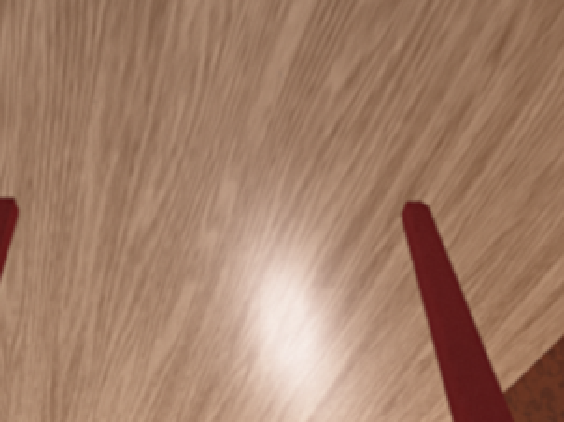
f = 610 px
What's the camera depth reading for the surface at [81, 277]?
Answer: 0.305 meters.
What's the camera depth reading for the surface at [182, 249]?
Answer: 0.305 meters.
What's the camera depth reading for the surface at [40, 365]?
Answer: 0.354 meters.
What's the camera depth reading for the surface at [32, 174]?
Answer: 0.249 meters.
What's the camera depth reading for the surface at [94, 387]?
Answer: 0.384 meters.
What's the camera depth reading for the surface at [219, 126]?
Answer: 0.251 meters.
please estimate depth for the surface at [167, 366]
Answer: 0.383 meters.
